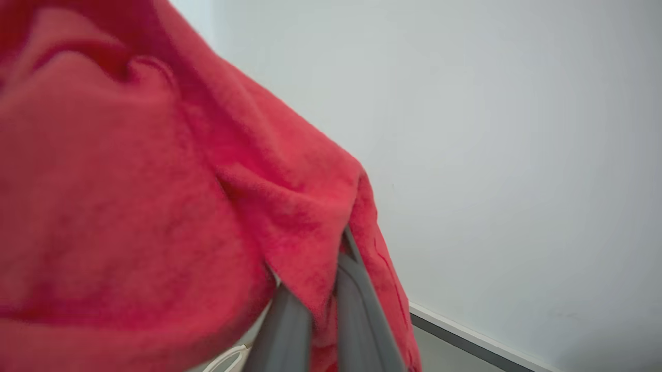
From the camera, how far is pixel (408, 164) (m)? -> About 0.542 meters
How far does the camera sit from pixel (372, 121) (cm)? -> About 55.6 centimeters
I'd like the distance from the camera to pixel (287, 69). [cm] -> About 64.4 centimeters
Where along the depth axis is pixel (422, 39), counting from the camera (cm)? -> About 43.7 centimeters
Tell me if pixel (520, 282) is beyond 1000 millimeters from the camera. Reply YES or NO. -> NO
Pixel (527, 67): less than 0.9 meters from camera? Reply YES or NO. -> YES
